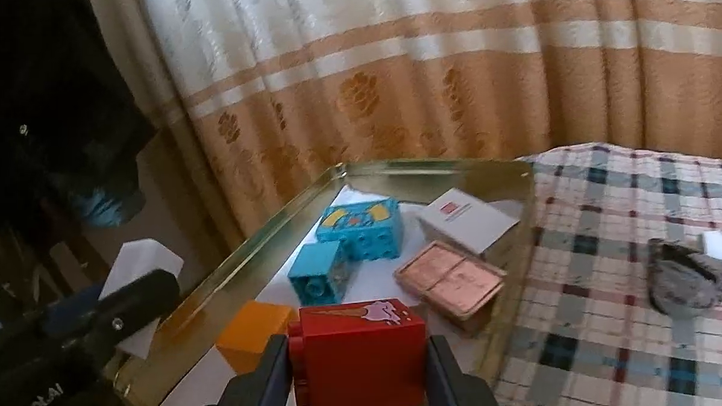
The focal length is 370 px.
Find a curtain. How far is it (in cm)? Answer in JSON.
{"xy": [472, 15], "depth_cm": 43.9}
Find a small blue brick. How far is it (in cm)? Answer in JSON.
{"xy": [318, 277], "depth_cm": 25.3}
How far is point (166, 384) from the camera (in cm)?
22.3
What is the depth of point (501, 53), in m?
0.422
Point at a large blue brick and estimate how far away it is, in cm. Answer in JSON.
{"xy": [363, 226], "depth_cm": 27.9}
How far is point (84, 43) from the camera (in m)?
0.502
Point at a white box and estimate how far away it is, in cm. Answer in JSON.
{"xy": [469, 220], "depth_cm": 25.2}
